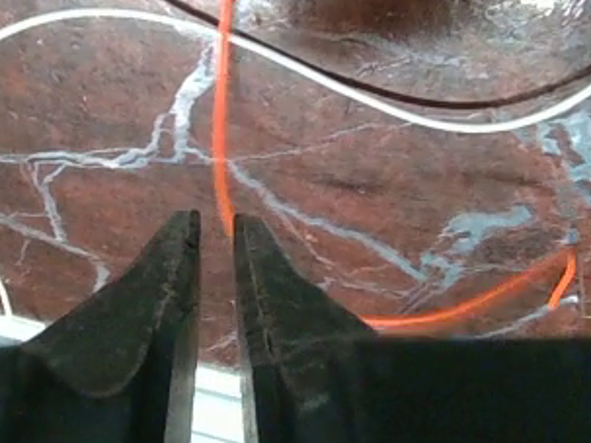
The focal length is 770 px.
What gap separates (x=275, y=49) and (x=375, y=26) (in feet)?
0.076

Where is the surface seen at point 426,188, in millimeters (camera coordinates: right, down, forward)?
(31, -8, 186)

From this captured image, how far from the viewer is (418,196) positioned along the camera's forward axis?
189 millimetres

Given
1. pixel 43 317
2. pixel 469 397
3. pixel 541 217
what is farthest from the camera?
pixel 43 317

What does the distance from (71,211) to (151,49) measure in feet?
0.229

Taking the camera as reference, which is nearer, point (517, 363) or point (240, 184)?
point (517, 363)

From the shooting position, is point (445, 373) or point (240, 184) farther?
point (240, 184)

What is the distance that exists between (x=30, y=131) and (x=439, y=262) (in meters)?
0.115

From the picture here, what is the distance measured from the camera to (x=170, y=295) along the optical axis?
9.8 centimetres

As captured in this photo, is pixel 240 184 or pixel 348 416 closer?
pixel 348 416

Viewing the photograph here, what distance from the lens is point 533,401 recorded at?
0.034m

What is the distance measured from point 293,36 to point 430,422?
14.0 cm

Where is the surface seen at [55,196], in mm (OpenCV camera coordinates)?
(-71, -7, 221)

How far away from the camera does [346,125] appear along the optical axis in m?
0.179

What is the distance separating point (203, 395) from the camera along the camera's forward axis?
0.898 ft

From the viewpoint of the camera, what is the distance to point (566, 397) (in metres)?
0.034

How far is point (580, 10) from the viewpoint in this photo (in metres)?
0.147

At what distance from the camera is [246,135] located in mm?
188

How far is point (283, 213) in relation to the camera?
204mm

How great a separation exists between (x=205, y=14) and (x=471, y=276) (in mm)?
96

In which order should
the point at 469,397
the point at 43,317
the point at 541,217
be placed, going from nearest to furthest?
the point at 469,397 < the point at 541,217 < the point at 43,317

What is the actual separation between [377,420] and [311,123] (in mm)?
145

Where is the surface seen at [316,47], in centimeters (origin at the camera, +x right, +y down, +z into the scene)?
(0.5, -3.8, 16.6)
